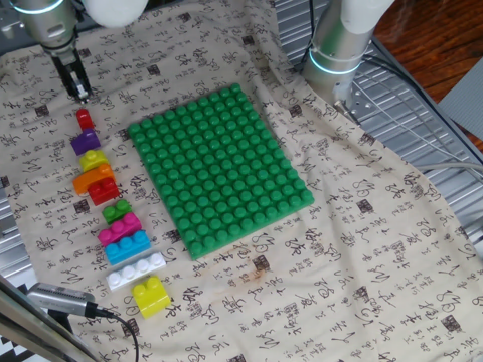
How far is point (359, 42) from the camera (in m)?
1.00
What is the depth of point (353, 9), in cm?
89.9
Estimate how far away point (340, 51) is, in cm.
101.6
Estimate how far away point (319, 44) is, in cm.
103.8
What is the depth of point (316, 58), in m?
1.07
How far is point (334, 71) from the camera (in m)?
1.07
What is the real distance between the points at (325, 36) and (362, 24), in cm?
8.8
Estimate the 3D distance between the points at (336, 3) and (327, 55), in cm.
13.4
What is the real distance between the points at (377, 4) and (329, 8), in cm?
10.4
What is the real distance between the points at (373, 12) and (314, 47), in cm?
17.0
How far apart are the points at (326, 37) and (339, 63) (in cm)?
7.3
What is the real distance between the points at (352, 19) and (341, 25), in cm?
3.2
